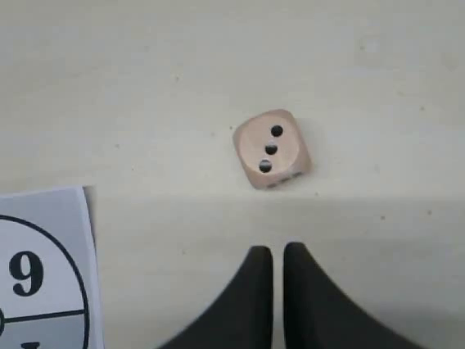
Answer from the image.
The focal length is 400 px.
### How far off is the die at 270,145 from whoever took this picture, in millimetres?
about 171 millimetres

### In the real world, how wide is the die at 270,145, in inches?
about 1.1 inches

